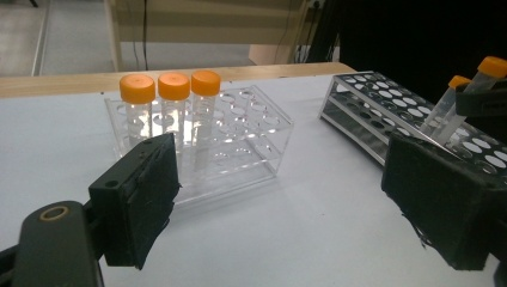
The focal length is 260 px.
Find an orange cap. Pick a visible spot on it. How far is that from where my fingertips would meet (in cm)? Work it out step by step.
Where the fingertips would meet: pixel (277, 158), depth ~ 11.2 cm
Orange cap: pixel (136, 83), depth ~ 15.9 cm
Forward = object depth - fingertip depth = 15.9 - 11.2 = 4.7 cm
Right of the fingertips ~ -8.2 cm
Down from the fingertips ~ -4.4 cm
Straight-line distance = sqrt(forward**2 + right**2 + down**2) = sqrt(4.7**2 + (-8.2)**2 + (-4.4)**2) = 10.4 cm
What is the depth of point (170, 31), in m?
1.441
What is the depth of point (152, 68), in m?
1.891
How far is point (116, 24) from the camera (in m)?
1.316
